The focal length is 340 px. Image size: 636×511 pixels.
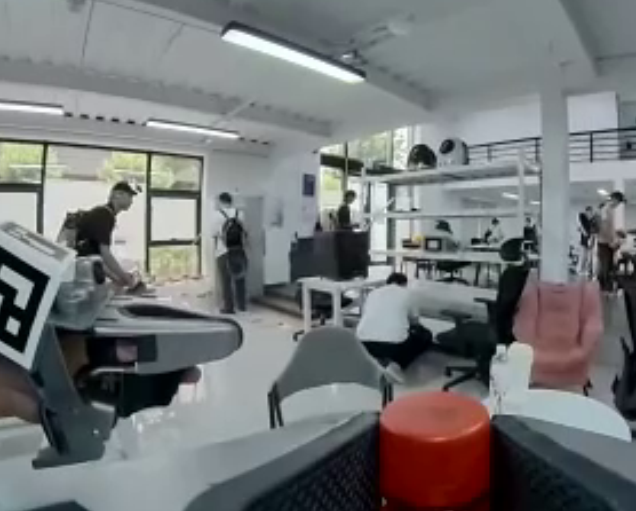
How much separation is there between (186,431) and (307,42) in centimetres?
316.6

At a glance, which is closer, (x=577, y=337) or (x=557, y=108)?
(x=577, y=337)

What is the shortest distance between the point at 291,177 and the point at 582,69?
4.359 metres

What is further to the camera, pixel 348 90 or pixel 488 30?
pixel 348 90

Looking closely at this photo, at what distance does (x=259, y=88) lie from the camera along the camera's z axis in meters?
4.104

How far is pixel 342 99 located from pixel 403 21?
2.297 m

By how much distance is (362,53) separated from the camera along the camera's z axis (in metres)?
3.017

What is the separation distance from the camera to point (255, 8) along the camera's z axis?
7.986 ft

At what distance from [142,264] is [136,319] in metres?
6.316

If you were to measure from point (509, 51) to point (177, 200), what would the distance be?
533.1 centimetres

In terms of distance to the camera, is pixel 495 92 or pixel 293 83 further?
pixel 293 83

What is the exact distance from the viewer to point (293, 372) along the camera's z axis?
156.5 cm

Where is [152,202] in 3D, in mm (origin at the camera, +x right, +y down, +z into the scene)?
(-2736, -831, 5809)

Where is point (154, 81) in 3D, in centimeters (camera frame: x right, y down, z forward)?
(-200.5, -196.8, 393.1)

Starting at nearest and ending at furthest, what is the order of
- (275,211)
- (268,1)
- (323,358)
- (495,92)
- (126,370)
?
1. (126,370)
2. (323,358)
3. (268,1)
4. (495,92)
5. (275,211)

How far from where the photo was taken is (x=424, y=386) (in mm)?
2601

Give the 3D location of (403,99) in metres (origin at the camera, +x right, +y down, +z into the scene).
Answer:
(0.865, -1.720, 3.552)

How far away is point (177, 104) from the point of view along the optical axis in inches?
167.30

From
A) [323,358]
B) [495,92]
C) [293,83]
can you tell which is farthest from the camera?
[293,83]

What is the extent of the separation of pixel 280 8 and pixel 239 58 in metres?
1.043

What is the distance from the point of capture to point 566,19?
5.282 ft

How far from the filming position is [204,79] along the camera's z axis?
3.891m

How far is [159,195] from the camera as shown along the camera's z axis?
5841 millimetres
